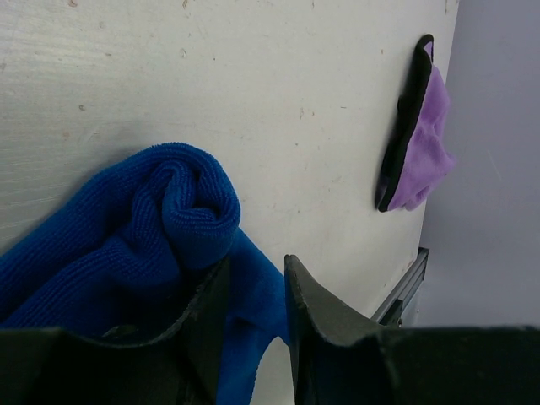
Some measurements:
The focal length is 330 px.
To get rid of the part of the blue towel at 154,218 with a single half-width crop, which side should I cut away, left or right?
Left.

If the robot turns its camera a little to the left, does the purple towel at 417,162 move toward the middle of the view?
No.

